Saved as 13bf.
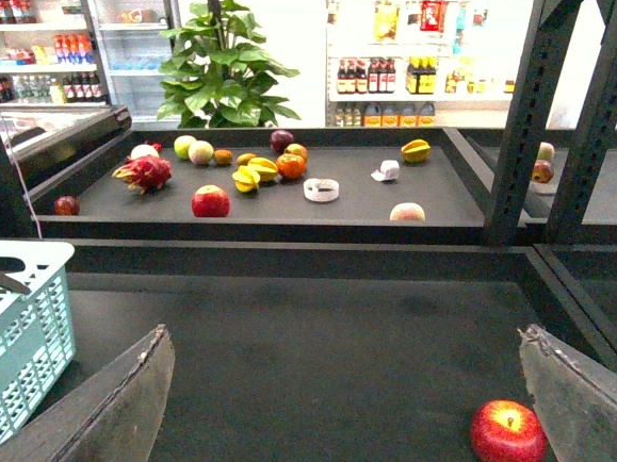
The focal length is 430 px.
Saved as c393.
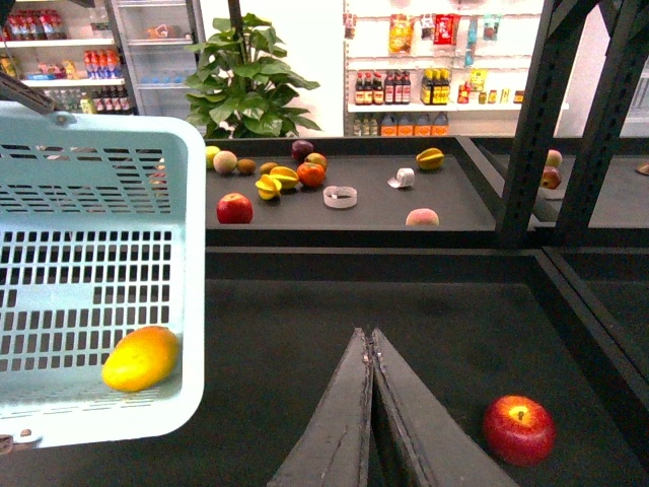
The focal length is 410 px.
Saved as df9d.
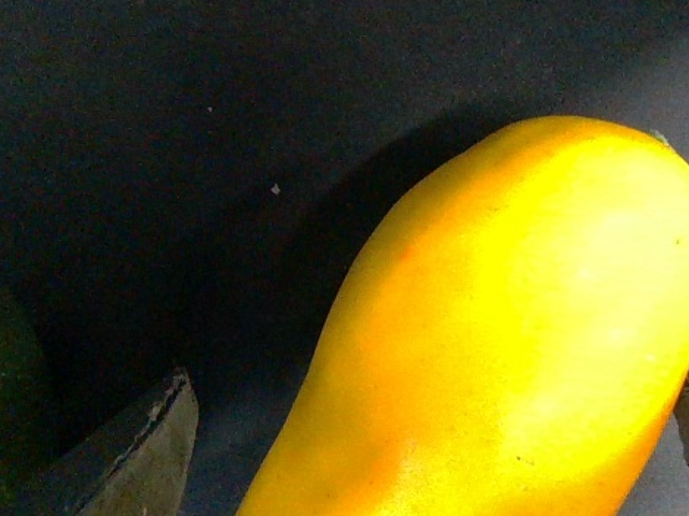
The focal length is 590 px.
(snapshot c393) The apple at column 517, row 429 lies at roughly 19 in from the camera.
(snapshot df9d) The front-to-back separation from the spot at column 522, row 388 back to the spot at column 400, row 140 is 2 in.
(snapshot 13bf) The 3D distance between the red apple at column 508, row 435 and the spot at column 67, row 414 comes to 21 in.
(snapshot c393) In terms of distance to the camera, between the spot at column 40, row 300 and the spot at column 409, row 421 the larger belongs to the spot at column 40, row 300.
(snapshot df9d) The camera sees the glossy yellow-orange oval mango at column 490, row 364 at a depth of 3 in.
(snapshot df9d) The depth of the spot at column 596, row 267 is 3 in.
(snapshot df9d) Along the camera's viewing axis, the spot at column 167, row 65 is 6 in out.
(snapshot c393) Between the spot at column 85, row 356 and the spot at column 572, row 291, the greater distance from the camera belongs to the spot at column 572, row 291.
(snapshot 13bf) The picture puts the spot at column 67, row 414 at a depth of 3 in.
